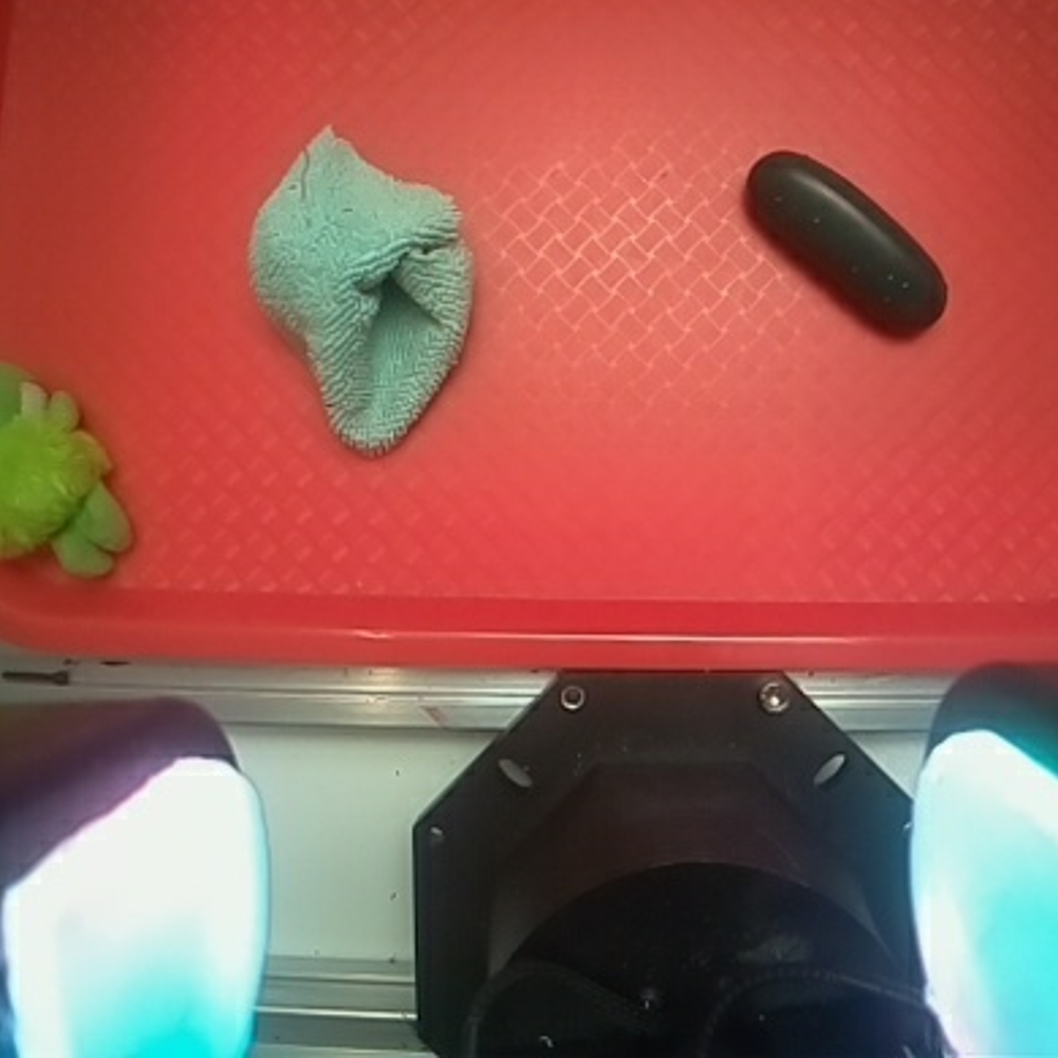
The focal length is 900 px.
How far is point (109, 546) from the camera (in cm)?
28.3
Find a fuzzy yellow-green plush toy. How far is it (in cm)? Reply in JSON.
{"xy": [17, 467], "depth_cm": 27.1}
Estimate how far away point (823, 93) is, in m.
0.298
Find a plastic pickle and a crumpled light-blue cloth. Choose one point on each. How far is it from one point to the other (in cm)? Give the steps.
Plastic pickle: at (847, 242), depth ≈ 27.4 cm
Crumpled light-blue cloth: at (367, 286), depth ≈ 26.6 cm
Gap in the image plane ≈ 14.7 cm
Depth gap = 27.4 - 26.6 = 0.8 cm
Distance = √(gap in the image plane² + depth gap²) = √(14.7² + 0.8²) = 14.7 cm
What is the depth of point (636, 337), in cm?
29.5
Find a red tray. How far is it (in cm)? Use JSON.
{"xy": [554, 543], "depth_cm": 29.0}
